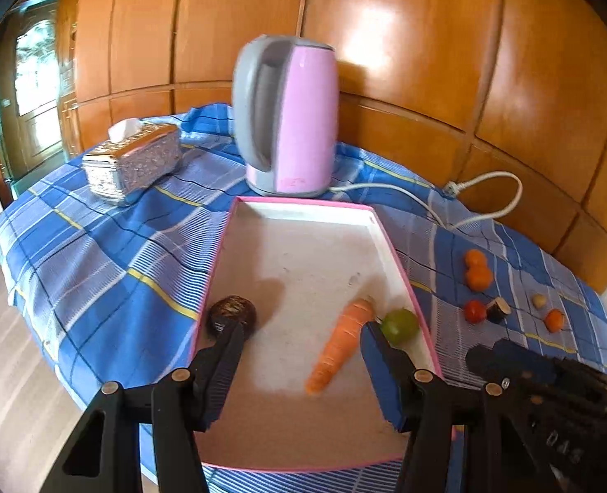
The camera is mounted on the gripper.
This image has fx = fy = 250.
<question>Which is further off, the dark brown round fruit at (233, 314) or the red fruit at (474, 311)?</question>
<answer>The red fruit.</answer>
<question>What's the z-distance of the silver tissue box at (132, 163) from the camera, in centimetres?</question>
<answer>32.5 cm.</answer>
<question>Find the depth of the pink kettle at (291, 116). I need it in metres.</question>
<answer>0.301 m.</answer>
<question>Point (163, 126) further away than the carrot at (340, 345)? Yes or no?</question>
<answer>Yes.</answer>
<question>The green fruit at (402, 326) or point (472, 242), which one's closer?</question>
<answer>The green fruit at (402, 326).</answer>
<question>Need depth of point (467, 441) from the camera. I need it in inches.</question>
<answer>2.0 in.</answer>
